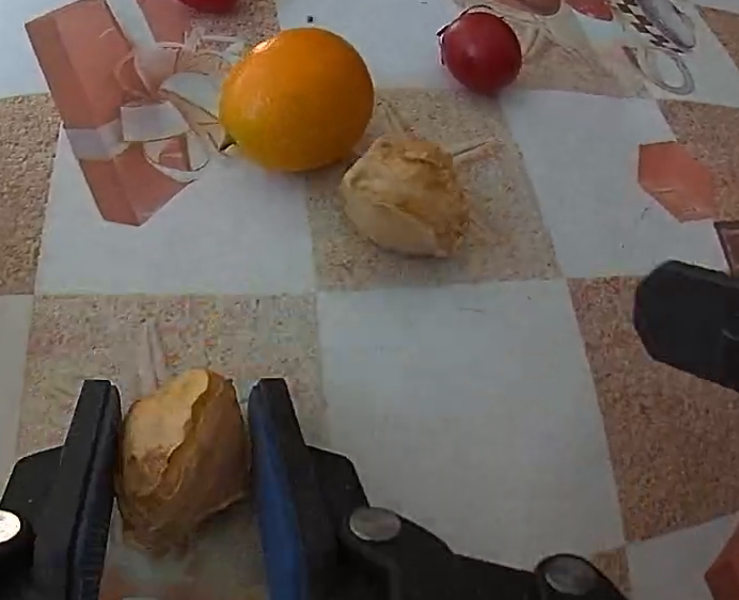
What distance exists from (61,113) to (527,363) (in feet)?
0.439

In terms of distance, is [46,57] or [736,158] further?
[736,158]

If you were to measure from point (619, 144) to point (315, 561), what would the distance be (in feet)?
0.526

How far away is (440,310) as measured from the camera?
14.8cm

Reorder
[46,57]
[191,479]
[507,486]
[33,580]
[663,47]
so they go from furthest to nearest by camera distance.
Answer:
[663,47]
[46,57]
[507,486]
[191,479]
[33,580]

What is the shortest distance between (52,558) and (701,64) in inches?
10.19

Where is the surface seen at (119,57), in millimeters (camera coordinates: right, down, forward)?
(-70, -71, 170)

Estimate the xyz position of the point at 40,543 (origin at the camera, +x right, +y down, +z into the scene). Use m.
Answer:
(-0.039, 0.032, 0.071)

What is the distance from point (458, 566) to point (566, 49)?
0.184m

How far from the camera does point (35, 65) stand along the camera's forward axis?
0.164 meters

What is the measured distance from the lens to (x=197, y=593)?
109 mm

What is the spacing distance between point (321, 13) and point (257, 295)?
0.105 meters

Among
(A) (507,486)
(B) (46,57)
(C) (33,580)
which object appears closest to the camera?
(C) (33,580)

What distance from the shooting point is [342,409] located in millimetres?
133

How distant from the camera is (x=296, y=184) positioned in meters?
0.158

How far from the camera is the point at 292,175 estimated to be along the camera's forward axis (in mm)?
159

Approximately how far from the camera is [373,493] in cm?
12.6

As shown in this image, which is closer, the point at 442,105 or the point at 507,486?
the point at 507,486

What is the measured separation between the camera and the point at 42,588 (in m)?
0.065

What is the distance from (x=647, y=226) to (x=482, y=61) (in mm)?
65

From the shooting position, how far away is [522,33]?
0.681 feet

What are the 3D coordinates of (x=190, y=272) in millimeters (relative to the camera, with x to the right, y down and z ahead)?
(-39, -6, 141)
